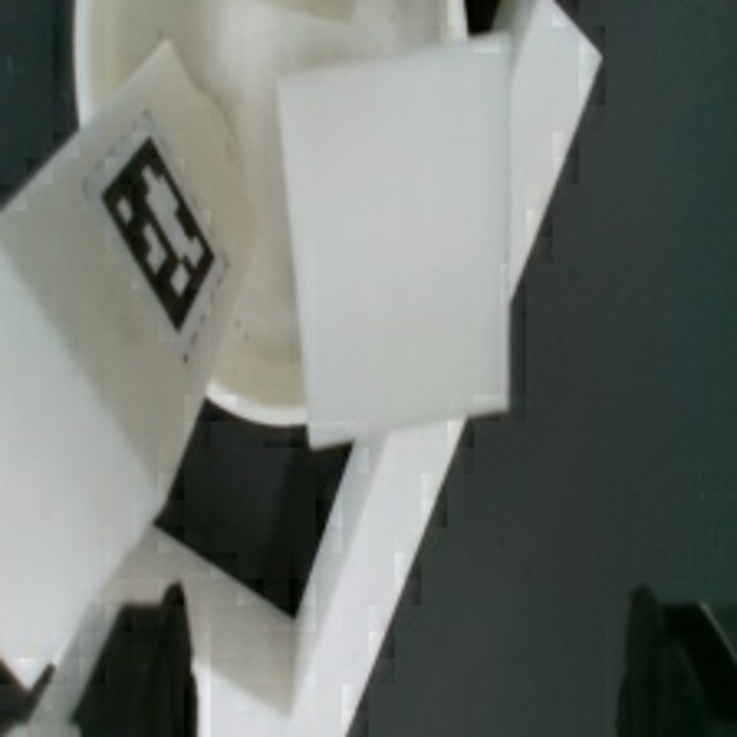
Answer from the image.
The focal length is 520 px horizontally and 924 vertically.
The z-distance from the camera to the tagged leg @ (139, 238) is 4.1 inches.
A straight line from the tagged leg @ (139, 238) to pixel (212, 258) would be 0.8 inches long.
Of pixel (106, 156) and pixel (330, 231), the camera is farther from pixel (106, 156).
Measured from the camera, pixel (419, 133) is 3.2 inches away.
In this image, the depth of pixel (37, 363) is roughly 3.2 inches.
The nearer to the camera, of pixel (212, 258) and pixel (537, 337), is pixel (212, 258).
The photo places pixel (136, 287) at a depth of 3.9 inches.
The segment joining pixel (419, 133) and pixel (106, 156) has a length of 2.5 inches.
